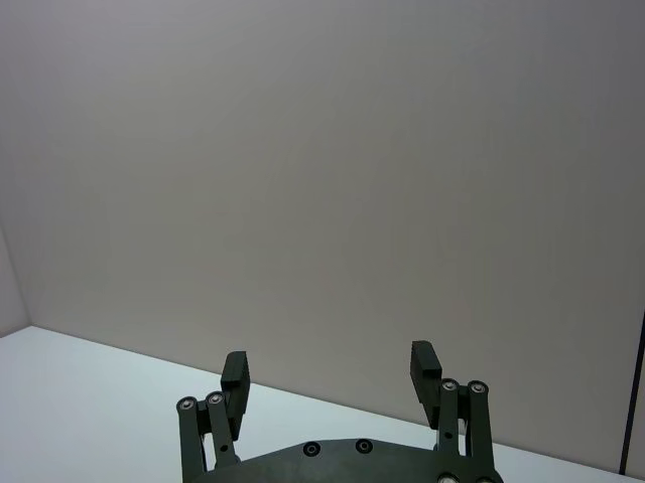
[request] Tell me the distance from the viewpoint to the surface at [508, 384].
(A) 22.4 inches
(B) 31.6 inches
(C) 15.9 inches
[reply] C
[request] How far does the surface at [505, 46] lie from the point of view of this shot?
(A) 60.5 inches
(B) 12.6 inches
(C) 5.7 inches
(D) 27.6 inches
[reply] B
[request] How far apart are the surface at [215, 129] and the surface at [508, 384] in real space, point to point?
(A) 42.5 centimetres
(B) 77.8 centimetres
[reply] A
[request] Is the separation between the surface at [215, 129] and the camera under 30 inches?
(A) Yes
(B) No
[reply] A
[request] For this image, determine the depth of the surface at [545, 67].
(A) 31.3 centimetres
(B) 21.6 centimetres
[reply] A
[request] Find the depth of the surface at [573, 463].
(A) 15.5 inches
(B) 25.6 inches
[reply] A
